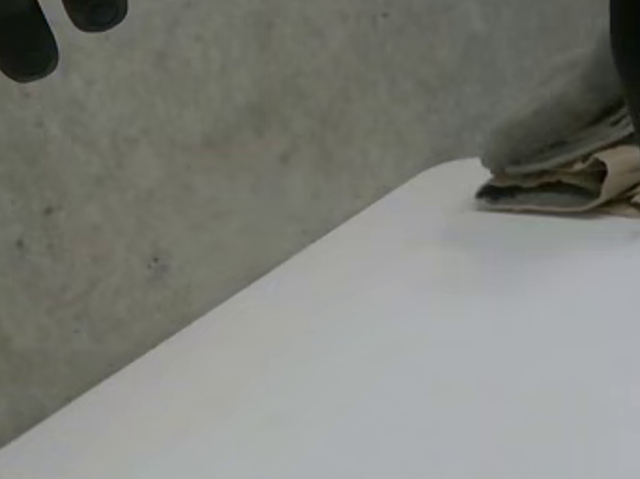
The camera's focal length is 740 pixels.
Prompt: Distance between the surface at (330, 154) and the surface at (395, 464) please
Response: 53.0 centimetres.

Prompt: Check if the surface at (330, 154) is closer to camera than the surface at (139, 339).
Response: No.

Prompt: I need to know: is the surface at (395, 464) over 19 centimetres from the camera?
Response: Yes.

